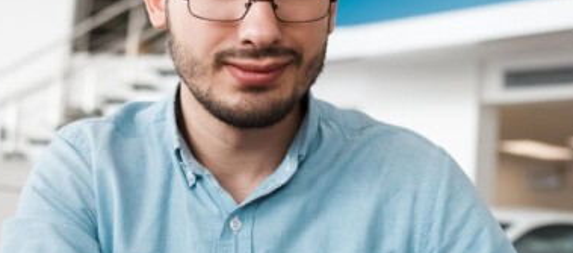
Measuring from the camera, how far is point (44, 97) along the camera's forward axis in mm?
12246

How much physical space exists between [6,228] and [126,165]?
0.18 metres

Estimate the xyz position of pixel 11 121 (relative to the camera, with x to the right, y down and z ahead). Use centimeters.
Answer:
(-305, -5, 1177)

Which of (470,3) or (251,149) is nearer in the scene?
(251,149)

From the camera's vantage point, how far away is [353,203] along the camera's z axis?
1.40 meters

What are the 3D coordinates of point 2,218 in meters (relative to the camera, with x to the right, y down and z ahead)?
(-0.61, 0.20, 2.28)

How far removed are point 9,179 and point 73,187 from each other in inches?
40.6

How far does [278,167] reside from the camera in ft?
4.63

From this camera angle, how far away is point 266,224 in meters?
1.36

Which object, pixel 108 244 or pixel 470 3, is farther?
pixel 470 3

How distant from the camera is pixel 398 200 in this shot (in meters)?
1.41

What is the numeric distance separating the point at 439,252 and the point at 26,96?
36.8 ft

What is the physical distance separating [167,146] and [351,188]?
0.26 m

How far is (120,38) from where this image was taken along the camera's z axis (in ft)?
42.5

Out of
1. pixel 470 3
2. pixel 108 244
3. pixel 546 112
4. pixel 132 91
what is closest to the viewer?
pixel 108 244

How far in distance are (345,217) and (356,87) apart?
1028cm

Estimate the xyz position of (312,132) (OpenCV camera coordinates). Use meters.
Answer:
(0.04, 0.01, 1.45)

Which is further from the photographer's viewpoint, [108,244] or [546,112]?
[546,112]

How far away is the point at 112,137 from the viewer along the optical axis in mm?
1447

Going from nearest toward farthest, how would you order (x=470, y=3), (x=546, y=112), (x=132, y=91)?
(x=470, y=3), (x=132, y=91), (x=546, y=112)

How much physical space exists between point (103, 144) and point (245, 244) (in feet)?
0.78

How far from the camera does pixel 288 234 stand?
136 centimetres

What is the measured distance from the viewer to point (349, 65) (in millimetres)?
11699
